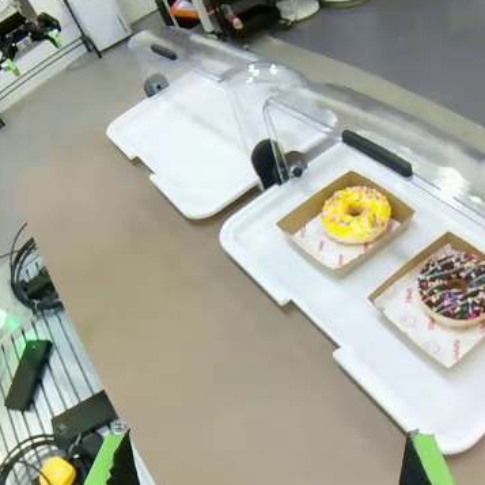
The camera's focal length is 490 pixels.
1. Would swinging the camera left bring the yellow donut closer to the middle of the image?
No
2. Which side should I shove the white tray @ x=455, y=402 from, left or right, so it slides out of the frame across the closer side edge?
Left
